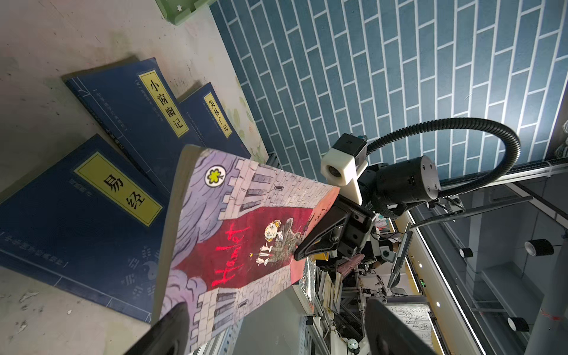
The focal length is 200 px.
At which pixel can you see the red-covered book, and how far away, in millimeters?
[245,234], 150 millimeters

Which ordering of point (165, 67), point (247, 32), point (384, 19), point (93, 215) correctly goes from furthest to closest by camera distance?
1. point (247, 32)
2. point (384, 19)
3. point (165, 67)
4. point (93, 215)

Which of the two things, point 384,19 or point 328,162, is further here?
point 384,19

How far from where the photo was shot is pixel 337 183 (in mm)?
214

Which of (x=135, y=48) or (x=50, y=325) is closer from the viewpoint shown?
(x=50, y=325)

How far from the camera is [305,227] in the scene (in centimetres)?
22.2

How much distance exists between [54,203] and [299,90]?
64.7cm

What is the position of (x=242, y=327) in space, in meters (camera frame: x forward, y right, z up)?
(0.404, -0.069, -0.251)

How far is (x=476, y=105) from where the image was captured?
0.58 m

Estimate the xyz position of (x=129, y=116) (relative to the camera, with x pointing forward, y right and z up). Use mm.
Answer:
(268, -198, 98)

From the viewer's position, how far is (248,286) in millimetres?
179

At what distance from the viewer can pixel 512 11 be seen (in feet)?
1.56

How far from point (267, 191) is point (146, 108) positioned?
0.856 feet

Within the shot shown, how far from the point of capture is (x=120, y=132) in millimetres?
255

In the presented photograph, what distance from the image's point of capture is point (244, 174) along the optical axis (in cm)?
12.0

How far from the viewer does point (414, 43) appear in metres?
0.54

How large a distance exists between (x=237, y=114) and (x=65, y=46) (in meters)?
0.37

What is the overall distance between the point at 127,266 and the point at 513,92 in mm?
945
